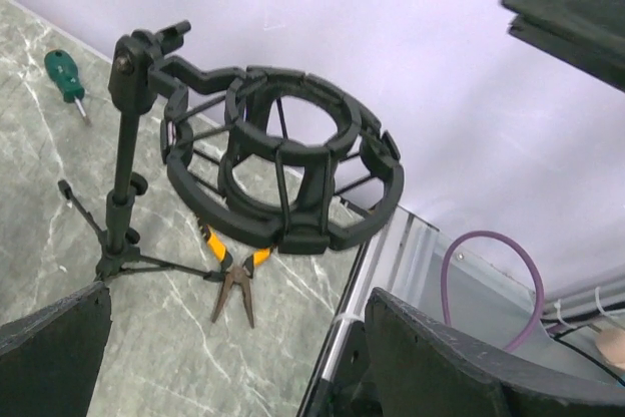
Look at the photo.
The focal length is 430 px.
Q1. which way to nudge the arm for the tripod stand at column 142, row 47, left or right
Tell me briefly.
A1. Should be left.

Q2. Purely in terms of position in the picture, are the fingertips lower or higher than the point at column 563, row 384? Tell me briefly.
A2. The fingertips are higher in the picture.

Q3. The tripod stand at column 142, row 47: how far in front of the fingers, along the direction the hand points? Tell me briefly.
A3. 0.106 meters forward.

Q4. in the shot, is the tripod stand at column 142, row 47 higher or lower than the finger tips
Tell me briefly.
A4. The tripod stand at column 142, row 47 is higher in the shot.

